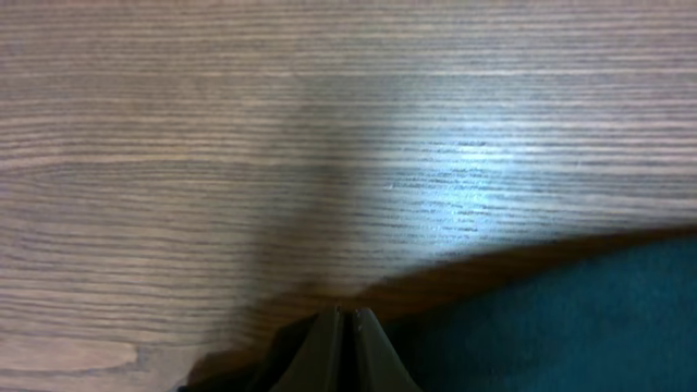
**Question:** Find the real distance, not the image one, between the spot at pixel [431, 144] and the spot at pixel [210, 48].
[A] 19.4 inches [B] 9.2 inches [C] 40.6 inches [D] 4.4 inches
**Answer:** D

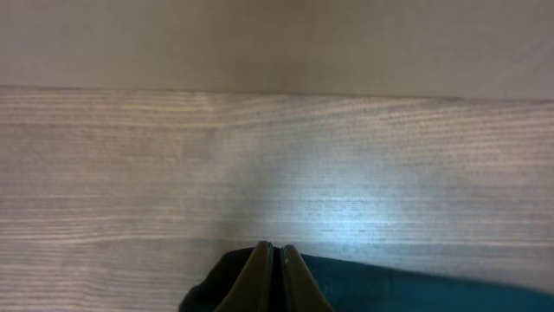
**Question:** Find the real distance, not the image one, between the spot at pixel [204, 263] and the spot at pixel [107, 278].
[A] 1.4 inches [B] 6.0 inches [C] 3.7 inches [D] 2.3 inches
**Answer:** C

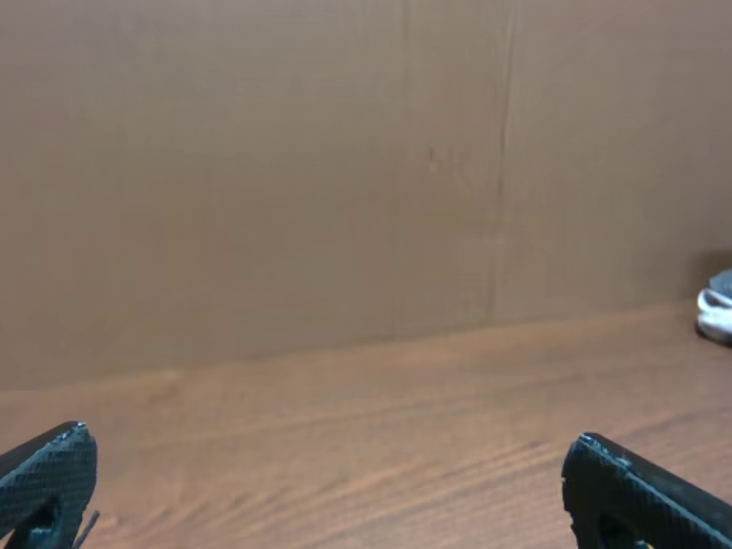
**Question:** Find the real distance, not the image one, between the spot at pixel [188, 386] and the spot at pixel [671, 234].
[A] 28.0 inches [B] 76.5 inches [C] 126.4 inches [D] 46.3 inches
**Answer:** A

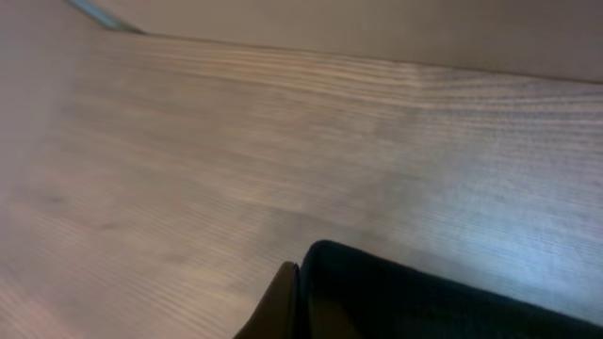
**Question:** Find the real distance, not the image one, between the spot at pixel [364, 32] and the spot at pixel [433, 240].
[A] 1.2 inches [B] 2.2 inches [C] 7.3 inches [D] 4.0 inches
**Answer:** C

